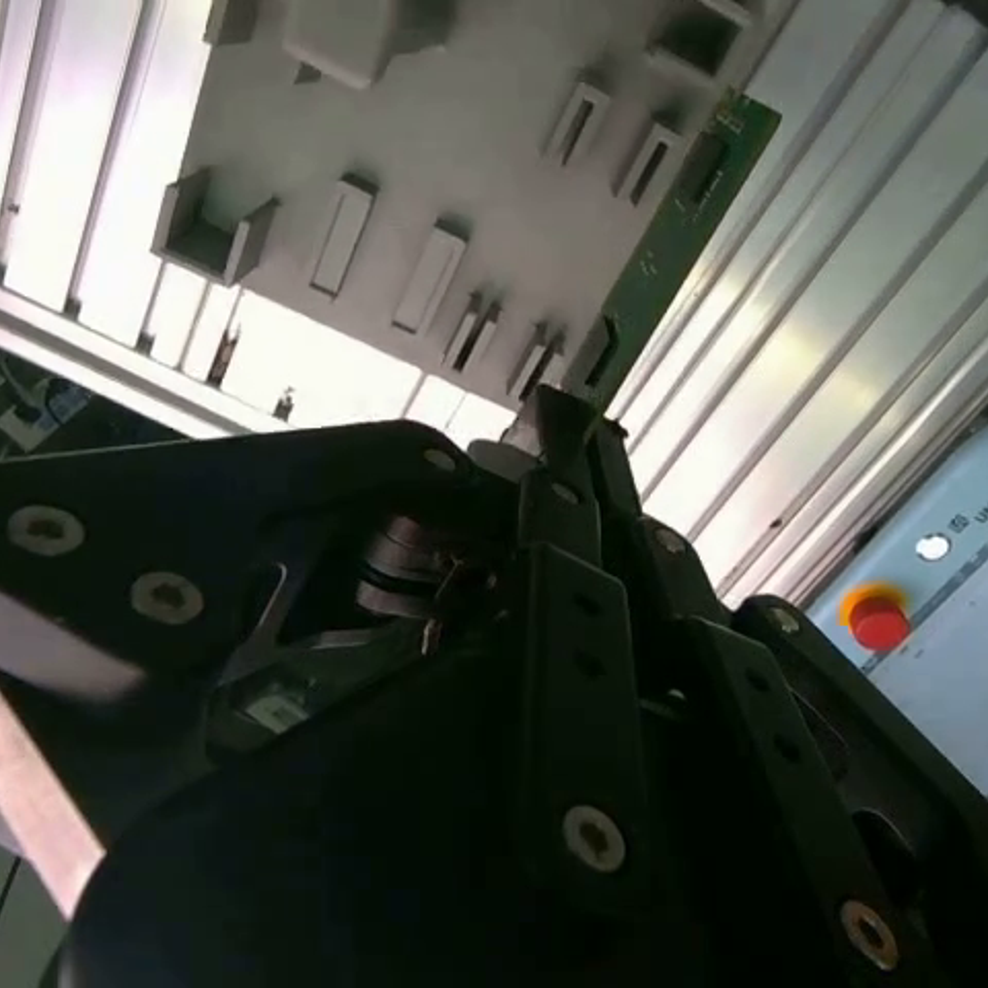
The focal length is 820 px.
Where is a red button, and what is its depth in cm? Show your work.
Pixel: (877, 622)
Edges: (867, 600), (892, 650)
Apparent size = √((892 − 867)² + (650 − 600)²) = 56 px
Actual size ≈ 3.1 cm
Depth = focal length × actual size / apparent size = 820 × 3.1 / 56 = 45.4 cm
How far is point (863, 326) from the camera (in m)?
0.407
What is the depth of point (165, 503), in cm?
8.4
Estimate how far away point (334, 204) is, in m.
0.371
